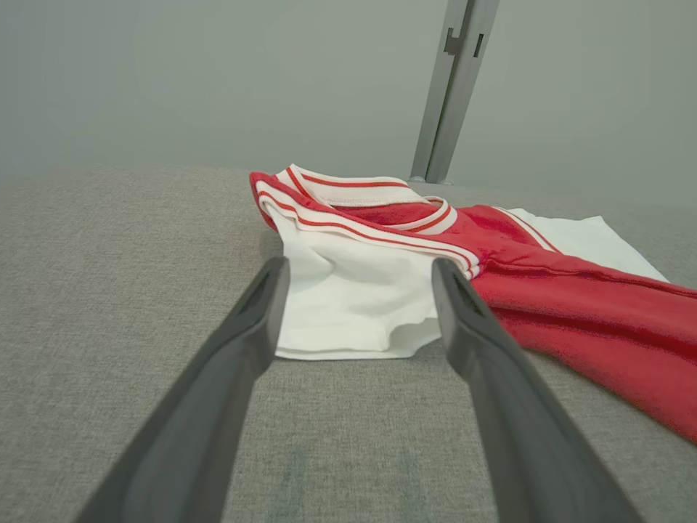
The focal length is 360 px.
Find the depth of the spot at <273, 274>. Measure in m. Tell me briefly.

Relative to the camera, the spot at <273, 274> sits at a depth of 0.09 meters.

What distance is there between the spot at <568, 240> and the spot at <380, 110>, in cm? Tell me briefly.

The spot at <568, 240> and the spot at <380, 110> are 42 centimeters apart.

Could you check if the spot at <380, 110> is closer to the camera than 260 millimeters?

no

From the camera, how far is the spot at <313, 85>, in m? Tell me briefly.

The spot at <313, 85> appears at a camera distance of 0.59 meters.

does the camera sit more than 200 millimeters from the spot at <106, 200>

yes

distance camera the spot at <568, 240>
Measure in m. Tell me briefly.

The spot at <568, 240> appears at a camera distance of 0.32 meters.

